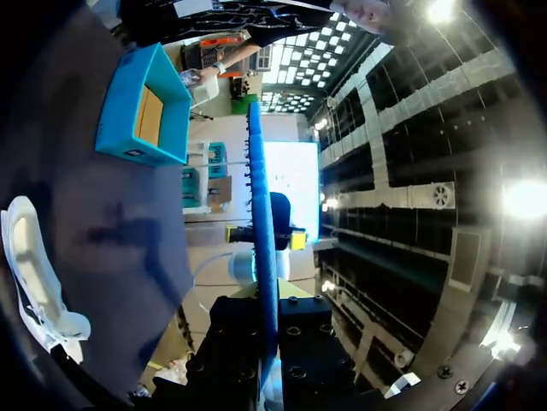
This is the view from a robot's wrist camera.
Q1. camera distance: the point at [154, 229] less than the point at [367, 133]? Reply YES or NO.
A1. YES

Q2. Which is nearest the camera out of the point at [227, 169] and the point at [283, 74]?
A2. The point at [227, 169]

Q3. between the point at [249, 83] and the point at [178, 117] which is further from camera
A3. The point at [249, 83]

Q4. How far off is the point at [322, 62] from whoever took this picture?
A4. 4.87m

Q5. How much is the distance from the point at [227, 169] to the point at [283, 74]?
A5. 6.07m

